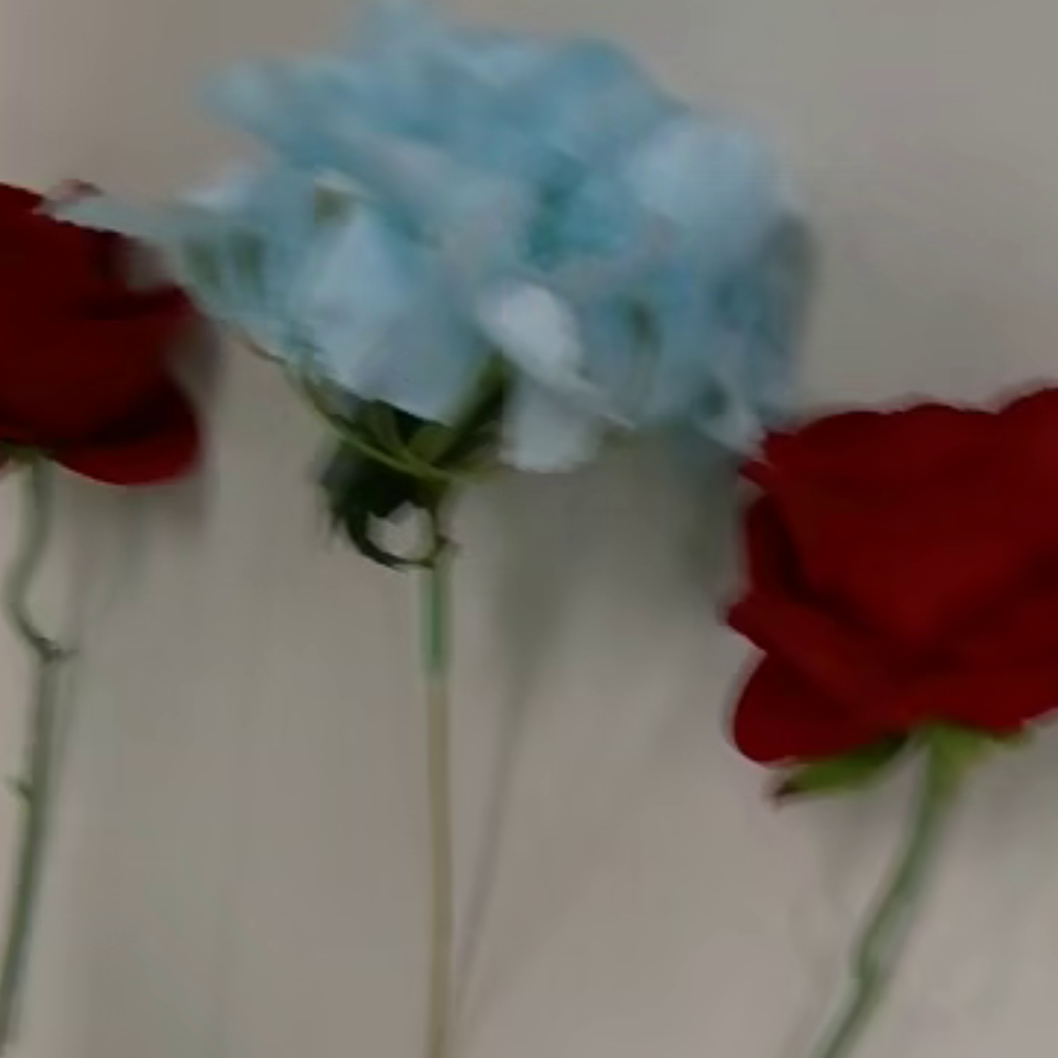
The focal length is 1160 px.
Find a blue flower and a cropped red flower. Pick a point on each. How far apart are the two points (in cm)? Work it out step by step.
Blue flower: at (424, 204), depth ≈ 19.8 cm
Cropped red flower: at (1027, 556), depth ≈ 19.7 cm
Difference across the image ≈ 12.0 cm
Depth difference = 19.8 - 19.7 = 0.1 cm
Total distance = √(difference across the image² + depth difference²) = √(12.0² + 0.1²) = 12.0 cm
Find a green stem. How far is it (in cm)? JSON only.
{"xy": [436, 818], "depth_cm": 33.7}
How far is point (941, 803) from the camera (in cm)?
26.5
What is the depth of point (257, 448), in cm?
33.1
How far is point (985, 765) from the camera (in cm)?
26.3
